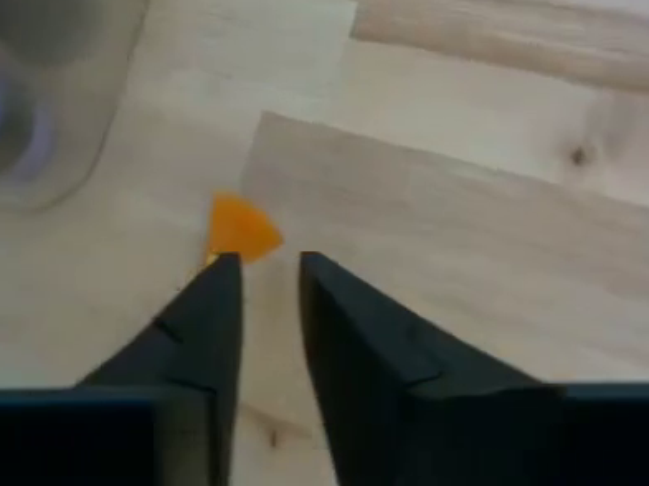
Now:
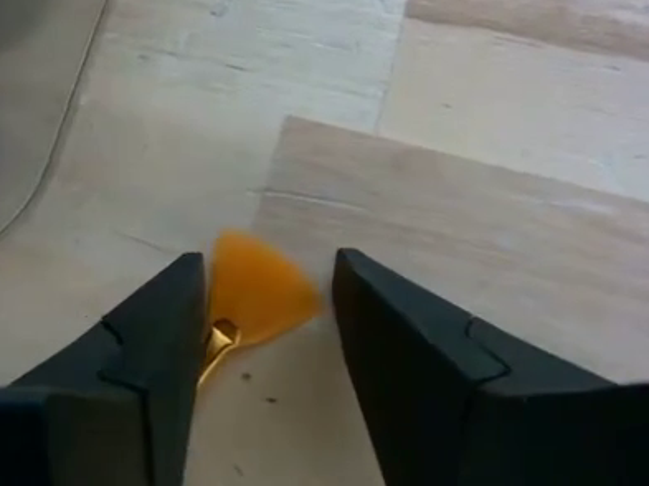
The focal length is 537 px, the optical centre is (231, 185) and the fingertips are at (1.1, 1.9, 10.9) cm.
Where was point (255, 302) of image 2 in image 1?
[240, 239]
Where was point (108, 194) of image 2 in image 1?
[140, 165]
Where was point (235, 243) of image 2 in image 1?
[227, 202]
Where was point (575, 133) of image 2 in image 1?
[465, 122]
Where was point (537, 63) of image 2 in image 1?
[442, 71]
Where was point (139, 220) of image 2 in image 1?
[161, 183]
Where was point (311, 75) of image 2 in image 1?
[280, 80]
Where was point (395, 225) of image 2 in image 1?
[335, 187]
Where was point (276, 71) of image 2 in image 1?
[255, 78]
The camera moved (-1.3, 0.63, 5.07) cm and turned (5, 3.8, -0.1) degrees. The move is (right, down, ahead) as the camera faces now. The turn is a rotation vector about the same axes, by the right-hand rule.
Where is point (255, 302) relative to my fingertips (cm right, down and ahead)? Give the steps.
Match in image 1: (240, 239)
Lens distortion: small
With the camera's turn undone = (240, 239) rotated by (-5, -3.8, 0.1) degrees = (204, 287)
Parallax in x = 204 - 255 = -51 px
Pixels from centre = 204 - 231 = -27 px
Depth = (focal length * move right - pixels from centre * move ahead) / parallax = (537 * (-1.3) - (-27) * 5.07) / (-51) = (-698.1 - (-136.89)) / (-51) = -561.21 / (-51) = 11.0 cm
Right of the camera = (x - centre x) * depth / focal length = (255 - 231) * 11.0 / 537 = 0.5 cm
Down from the camera = (y - centre y) * depth / focal length = (302 - 185) * 11.0 / 537 = 2.4 cm
From the fingertips = (right, down, depth) - fingertips = (0.5, 2.4, 11.0) - (1.1, 1.9, 10.9) = (-0.6, 0.5, 0.1) cm
Between the fingers? yes
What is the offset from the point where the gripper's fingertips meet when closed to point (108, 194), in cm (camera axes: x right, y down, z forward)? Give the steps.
Match in image 1: (140, 165)
Lens distortion: small
With the camera's turn undone = (140, 165) rotated by (-5, -3.8, 0.1) degrees = (103, 212)
Parallax in y = 212 - 194 = 18 px
Pixels from centre = 212 - 185 = 27 px
Depth = (focal length * move down - pixels from centre * move ahead) / parallax = (537 * 0.63 - 27 * 5.07) / 18 = (338.31 - 136.89) / 18 = 201.42 / 18 = 11.2 cm
Right of the camera = (x - centre x) * depth / focal length = (108 - 231) * 11.2 / 537 = -2.6 cm
Down from the camera = (y - centre y) * depth / focal length = (194 - 185) * 11.2 / 537 = 0.2 cm
From the fingertips = (right, down, depth) - fingertips = (-2.6, 0.2, 11.2) - (1.1, 1.9, 10.9) = (-3.7, -1.7, 0.3) cm
Between the fingers? maybe
